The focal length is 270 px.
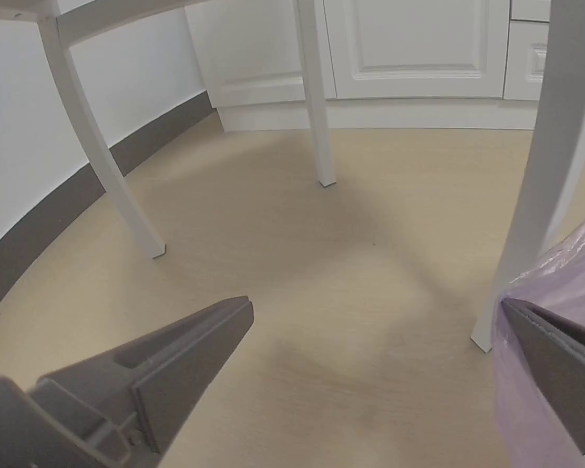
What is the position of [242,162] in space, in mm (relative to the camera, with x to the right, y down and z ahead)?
(-125, -165, 652)

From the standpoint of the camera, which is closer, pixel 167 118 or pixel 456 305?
pixel 456 305

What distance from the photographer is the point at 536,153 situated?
9.4 centimetres

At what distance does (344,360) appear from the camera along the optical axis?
26.9 centimetres

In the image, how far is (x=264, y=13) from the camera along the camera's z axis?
0.51 metres

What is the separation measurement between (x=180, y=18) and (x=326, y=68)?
0.66 meters

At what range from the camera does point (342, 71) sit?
54.7 cm

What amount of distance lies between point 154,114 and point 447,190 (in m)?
0.89

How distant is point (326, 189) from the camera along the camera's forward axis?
490 mm

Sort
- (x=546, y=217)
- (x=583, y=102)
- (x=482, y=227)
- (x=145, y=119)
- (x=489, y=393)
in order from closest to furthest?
(x=583, y=102) → (x=546, y=217) → (x=489, y=393) → (x=482, y=227) → (x=145, y=119)

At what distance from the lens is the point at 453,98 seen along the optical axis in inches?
19.29

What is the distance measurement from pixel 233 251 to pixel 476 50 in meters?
0.61

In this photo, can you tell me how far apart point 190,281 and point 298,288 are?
6.60 inches

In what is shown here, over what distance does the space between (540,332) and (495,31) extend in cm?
60.3

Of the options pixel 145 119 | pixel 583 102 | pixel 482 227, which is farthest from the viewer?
pixel 145 119

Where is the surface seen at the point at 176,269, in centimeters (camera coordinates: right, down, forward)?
(-18.1, 5.9, 43.7)

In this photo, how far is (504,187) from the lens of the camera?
14.25 inches

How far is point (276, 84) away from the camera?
2.097ft

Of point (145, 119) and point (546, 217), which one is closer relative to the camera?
point (546, 217)

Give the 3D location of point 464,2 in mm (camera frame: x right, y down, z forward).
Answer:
(310, -440, 326)

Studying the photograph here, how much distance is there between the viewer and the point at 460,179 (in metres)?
0.41

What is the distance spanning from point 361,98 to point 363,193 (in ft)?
0.94
